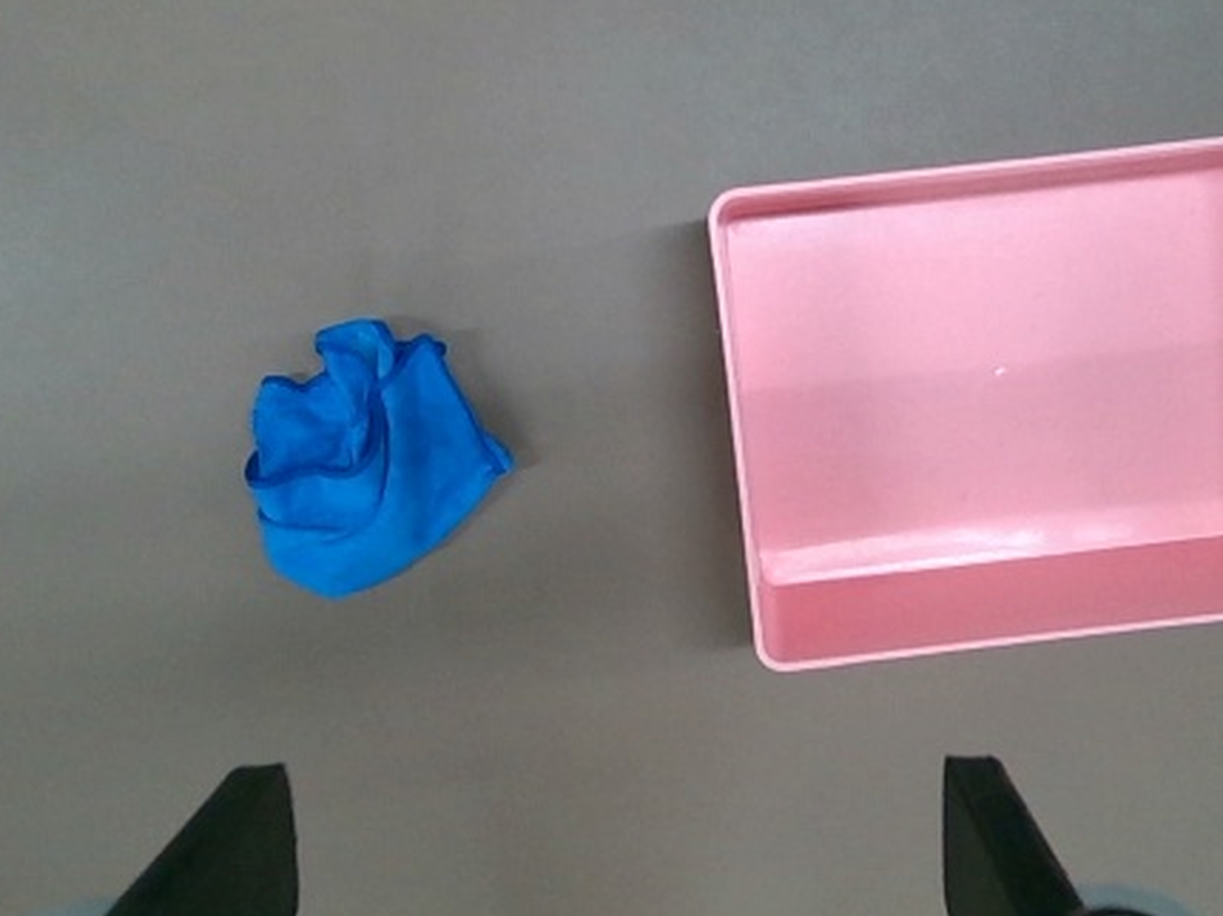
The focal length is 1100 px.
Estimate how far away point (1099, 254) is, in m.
0.620
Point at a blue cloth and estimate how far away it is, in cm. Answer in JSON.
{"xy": [374, 462], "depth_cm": 61.4}
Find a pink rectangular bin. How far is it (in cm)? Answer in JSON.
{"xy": [1056, 396], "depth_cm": 63.2}
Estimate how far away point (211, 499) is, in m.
0.644
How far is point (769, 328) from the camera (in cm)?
62.6
